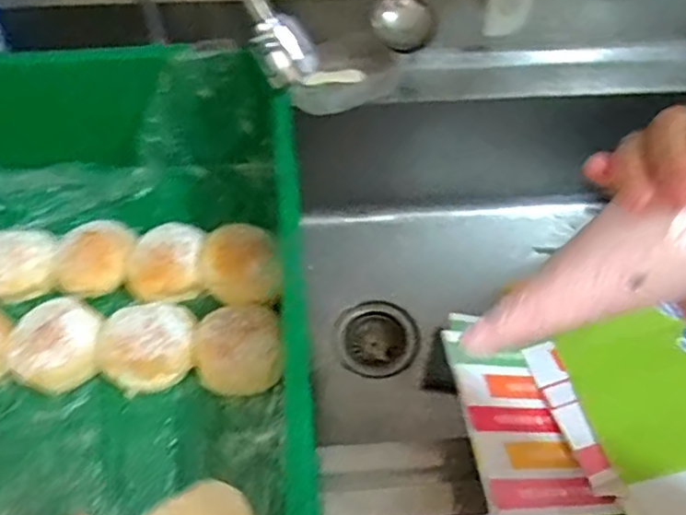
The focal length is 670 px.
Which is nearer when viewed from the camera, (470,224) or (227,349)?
(227,349)

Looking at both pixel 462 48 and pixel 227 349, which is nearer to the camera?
pixel 227 349

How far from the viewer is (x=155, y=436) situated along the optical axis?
0.567m

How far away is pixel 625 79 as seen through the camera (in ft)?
2.693

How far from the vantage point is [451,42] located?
82.0cm

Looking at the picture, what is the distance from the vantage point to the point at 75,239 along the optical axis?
2.121ft

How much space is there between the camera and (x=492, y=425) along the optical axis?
523mm

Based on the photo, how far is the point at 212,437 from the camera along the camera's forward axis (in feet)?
1.851

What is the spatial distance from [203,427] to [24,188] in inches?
12.45

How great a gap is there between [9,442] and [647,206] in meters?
0.533

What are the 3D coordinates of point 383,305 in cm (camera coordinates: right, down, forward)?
(5.5, 6.5, 90.8)

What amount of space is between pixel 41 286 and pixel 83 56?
0.707ft

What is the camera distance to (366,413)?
33.96 inches

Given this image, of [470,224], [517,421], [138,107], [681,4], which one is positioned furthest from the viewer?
[470,224]

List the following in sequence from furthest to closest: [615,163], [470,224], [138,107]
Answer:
[470,224] → [138,107] → [615,163]

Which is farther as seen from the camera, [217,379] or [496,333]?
[217,379]

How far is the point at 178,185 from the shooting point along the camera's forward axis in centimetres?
69.7

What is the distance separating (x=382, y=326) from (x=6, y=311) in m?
0.458

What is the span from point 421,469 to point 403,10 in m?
0.497

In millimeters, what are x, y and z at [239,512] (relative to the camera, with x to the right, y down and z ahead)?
(-38, 95, 248)

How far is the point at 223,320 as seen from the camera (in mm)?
586

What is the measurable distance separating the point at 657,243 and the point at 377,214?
0.688 meters

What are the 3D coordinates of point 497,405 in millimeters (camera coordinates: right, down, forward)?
(126, 121, 539)
